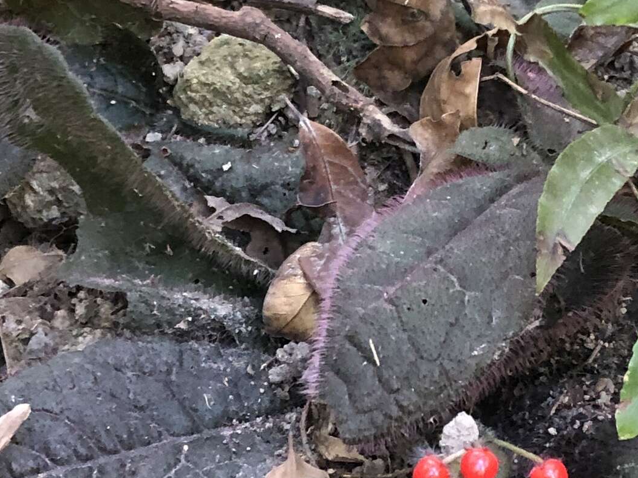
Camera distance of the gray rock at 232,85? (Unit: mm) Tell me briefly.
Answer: From where the picture was taken, the gray rock at 232,85 is about 378 millimeters away.
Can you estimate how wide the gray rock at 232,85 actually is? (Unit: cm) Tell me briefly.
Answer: The gray rock at 232,85 is roughly 3.1 centimeters across.
